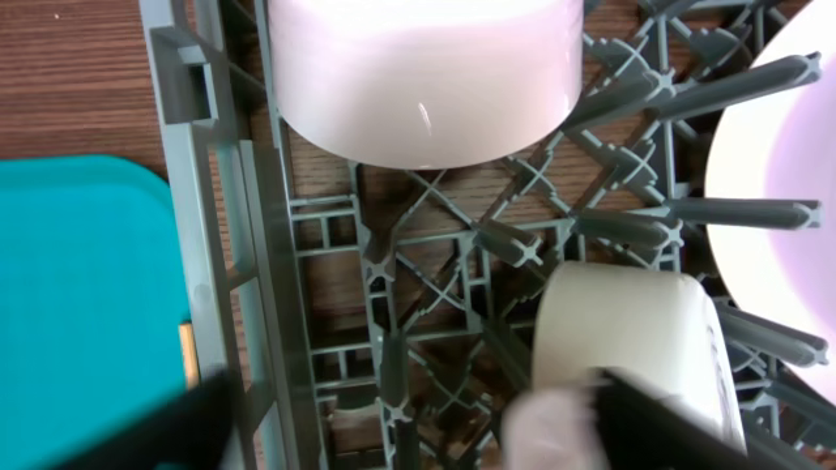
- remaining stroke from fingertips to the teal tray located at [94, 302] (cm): 12.1
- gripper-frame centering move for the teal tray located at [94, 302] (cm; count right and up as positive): [-17.6, -5.9]
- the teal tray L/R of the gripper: left
